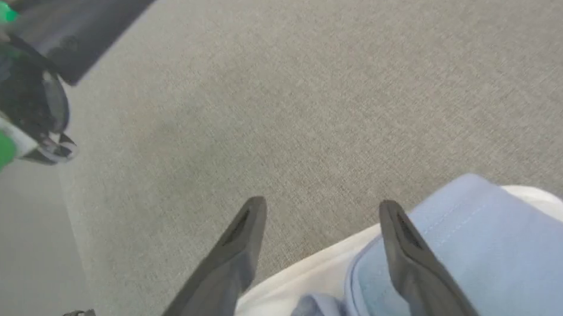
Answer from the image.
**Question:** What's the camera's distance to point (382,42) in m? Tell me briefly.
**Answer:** I'd estimate 0.219 metres.

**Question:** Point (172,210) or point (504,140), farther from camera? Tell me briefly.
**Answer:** point (172,210)

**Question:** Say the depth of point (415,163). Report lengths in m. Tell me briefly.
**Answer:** Around 0.167 metres.

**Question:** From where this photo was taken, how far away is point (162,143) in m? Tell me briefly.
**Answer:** Roughly 0.239 metres.

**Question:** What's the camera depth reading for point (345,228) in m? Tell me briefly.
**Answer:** I'd estimate 0.162 metres.

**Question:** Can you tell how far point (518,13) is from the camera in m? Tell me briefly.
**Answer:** Looks like 0.200 metres.

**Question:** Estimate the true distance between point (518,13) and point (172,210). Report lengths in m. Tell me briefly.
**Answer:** Around 0.283 metres.

